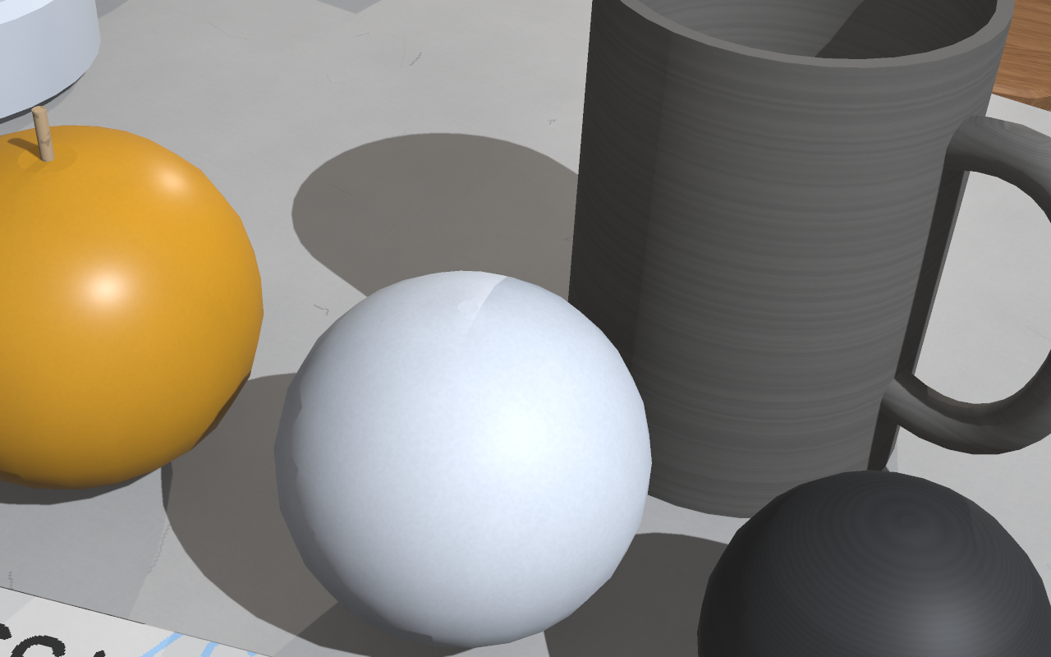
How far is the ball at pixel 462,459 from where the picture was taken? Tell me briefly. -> Approximately 22 centimetres.
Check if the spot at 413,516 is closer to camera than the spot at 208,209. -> yes
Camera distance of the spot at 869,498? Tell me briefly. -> Looks like 22 centimetres.
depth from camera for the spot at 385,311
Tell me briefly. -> Somewhere near 24 centimetres.
